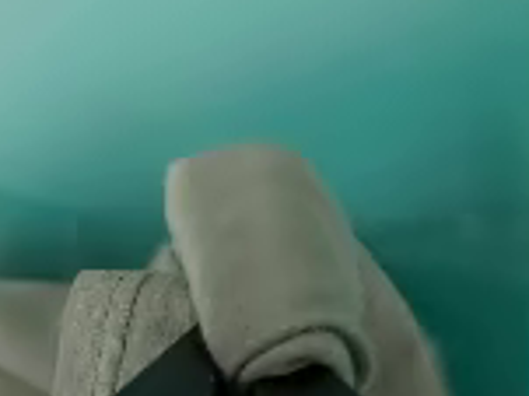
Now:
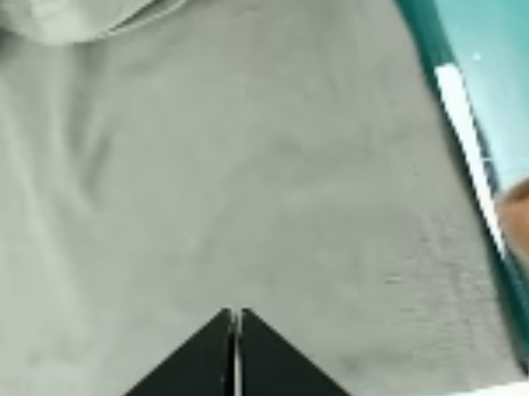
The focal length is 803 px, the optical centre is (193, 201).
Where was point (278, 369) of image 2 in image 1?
on the gripper
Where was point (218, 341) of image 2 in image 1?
on the gripper
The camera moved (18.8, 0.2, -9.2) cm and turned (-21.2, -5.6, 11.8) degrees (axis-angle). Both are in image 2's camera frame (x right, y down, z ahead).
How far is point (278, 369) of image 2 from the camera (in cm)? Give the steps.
In image 1: it moves with the camera, so can't triangulate
Depth ~ 13.3 cm
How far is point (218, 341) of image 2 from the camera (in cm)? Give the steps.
In image 1: it moves with the camera, so can't triangulate
Depth ~ 14.8 cm
